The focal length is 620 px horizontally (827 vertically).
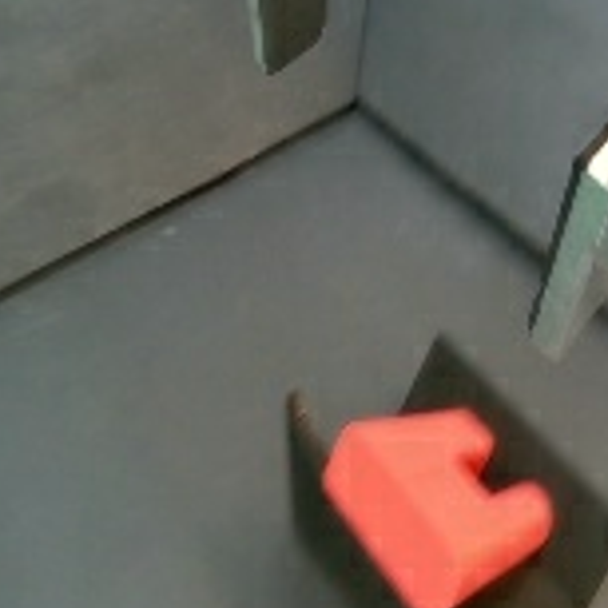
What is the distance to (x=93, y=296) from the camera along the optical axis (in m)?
0.41

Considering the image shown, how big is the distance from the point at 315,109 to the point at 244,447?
243 millimetres

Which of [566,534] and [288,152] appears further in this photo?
[288,152]

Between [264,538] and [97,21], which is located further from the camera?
[97,21]

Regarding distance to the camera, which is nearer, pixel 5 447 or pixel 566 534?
pixel 566 534

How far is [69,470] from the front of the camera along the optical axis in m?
0.34

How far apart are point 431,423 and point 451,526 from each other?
0.206ft

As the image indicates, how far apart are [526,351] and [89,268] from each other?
28.4 centimetres

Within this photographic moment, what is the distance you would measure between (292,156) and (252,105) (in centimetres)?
4.2

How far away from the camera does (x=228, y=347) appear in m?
0.38

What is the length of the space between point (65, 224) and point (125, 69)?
9.0 centimetres

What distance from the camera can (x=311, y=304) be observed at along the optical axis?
1.316ft

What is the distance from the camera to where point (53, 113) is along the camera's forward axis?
0.42m

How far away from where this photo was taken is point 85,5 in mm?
428

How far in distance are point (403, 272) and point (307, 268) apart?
0.06 meters

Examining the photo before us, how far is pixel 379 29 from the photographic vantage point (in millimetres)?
518

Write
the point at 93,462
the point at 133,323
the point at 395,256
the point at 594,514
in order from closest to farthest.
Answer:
the point at 594,514 < the point at 93,462 < the point at 133,323 < the point at 395,256

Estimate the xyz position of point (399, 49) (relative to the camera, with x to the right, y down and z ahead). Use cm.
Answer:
(7.9, -15.7, 50.4)

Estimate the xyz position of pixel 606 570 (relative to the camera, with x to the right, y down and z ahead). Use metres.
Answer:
(0.137, 0.091, 0.271)

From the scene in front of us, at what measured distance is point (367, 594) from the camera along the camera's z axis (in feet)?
0.87

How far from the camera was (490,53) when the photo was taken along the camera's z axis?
456 mm

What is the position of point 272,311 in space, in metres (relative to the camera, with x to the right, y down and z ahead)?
(-0.019, 0.004, 0.398)

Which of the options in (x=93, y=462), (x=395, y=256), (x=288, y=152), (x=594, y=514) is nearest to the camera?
(x=594, y=514)
